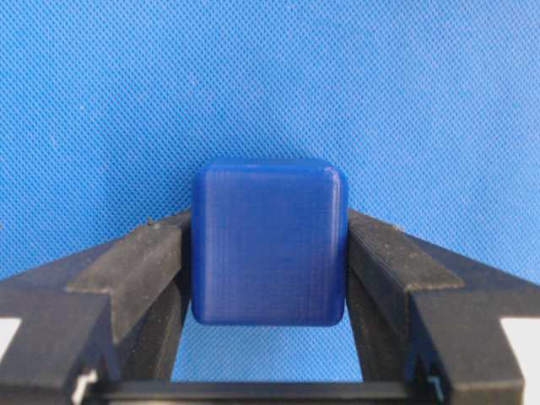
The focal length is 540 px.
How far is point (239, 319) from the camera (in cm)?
13.0
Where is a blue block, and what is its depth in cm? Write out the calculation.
Location: (268, 242)
Opposite edges: (192, 241), (346, 243)
Apparent span = √((346 - 192)² + (243 - 241)²) = 154 px
Real span ≈ 3.7 cm
Distance from the camera = focal length × real span / apparent span = 540 × 3.7 / 154 = 13.0 cm
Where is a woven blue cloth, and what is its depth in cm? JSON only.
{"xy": [271, 75], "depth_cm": 16.5}
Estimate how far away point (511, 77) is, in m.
0.169
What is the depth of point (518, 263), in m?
0.177
